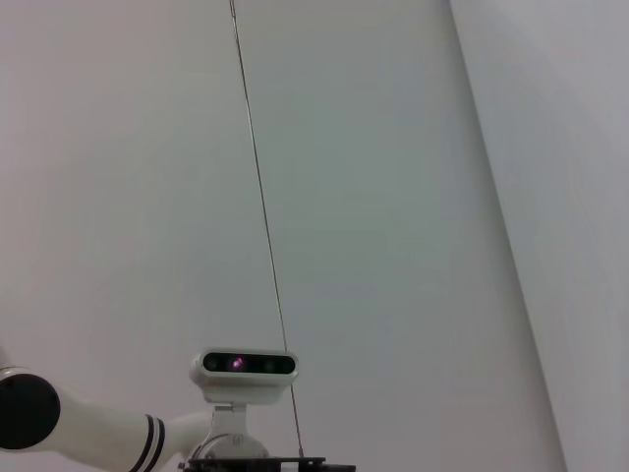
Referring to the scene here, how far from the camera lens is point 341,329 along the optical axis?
2.956 ft

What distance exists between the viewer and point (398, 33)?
1.035 metres

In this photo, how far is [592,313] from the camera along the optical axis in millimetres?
777

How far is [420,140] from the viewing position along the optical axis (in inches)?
39.25

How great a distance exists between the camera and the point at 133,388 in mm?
828

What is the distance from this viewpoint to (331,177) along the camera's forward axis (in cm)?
95.6

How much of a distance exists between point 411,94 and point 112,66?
48.4 centimetres

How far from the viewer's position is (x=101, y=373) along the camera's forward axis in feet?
2.711

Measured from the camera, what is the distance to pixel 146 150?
914 mm

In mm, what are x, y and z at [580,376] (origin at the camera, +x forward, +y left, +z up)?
(829, -357, -191)

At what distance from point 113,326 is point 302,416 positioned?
0.973ft

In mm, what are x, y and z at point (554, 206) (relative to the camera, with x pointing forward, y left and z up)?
(809, -315, 41)

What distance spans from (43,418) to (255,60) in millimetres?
701

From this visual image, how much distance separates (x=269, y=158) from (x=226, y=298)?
23.2 centimetres

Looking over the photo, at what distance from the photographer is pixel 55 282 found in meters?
0.846

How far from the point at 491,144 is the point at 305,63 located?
0.333 meters

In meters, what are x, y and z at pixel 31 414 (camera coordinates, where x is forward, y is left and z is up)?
(0.415, 0.200, -0.122)

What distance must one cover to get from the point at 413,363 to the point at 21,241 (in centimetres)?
59.8
